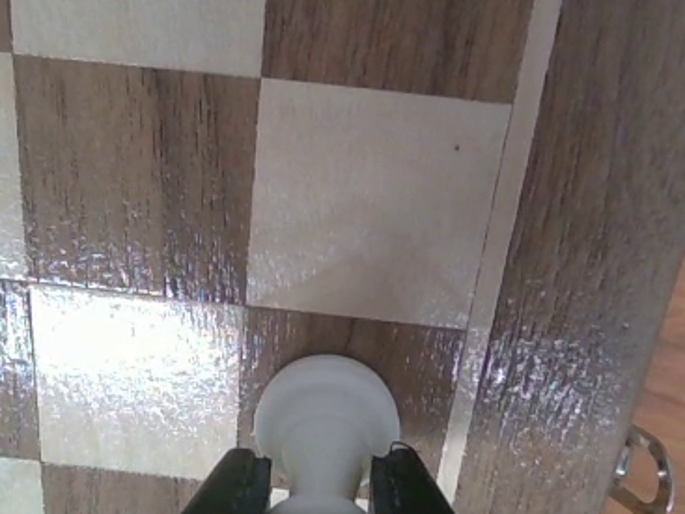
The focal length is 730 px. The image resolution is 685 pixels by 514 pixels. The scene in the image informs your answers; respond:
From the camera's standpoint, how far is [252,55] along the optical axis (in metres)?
0.084

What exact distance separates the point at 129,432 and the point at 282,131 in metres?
0.051

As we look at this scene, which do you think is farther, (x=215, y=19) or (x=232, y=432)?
(x=232, y=432)

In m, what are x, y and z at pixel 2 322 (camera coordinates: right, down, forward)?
(-0.047, 0.009, 0.100)

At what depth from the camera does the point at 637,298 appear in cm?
9.6

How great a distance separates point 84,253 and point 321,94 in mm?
38

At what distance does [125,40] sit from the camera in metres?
0.084

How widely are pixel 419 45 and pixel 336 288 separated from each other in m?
0.033

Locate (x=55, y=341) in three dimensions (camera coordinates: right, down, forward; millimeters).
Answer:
(-40, 12, 101)

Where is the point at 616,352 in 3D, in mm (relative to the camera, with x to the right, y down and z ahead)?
(37, 13, 99)

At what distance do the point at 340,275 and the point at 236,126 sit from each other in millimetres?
24

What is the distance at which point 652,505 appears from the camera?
115 millimetres

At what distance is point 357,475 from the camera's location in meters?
0.092

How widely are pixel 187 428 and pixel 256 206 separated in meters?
0.036

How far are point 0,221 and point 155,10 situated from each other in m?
0.035

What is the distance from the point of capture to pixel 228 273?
96 mm

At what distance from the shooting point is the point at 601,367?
0.100m

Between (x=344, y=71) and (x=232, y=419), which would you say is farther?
(x=232, y=419)

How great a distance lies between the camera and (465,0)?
0.266ft

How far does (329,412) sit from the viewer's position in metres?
0.097

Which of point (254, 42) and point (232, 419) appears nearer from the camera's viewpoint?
point (254, 42)
